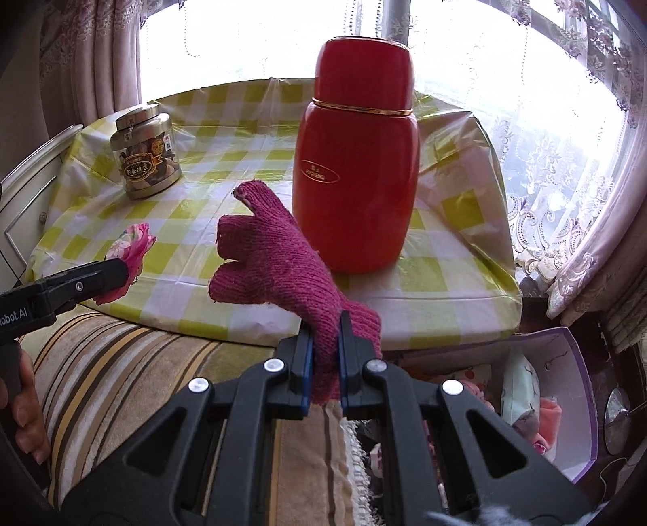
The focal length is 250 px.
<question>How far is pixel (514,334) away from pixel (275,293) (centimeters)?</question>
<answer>It's about 29.6 centimeters.</answer>
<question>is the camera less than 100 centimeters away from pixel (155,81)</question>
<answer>yes</answer>
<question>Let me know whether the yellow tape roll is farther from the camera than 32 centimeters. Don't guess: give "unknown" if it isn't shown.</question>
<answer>unknown</answer>
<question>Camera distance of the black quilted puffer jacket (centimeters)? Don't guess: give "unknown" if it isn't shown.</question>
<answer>unknown</answer>
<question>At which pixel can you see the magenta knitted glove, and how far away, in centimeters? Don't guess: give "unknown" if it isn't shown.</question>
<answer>(275,263), 12.3 centimeters</answer>
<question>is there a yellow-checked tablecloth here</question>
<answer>yes</answer>
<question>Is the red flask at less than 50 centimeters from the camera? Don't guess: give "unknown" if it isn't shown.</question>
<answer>yes</answer>
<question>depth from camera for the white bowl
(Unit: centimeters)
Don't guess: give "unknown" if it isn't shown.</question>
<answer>unknown</answer>
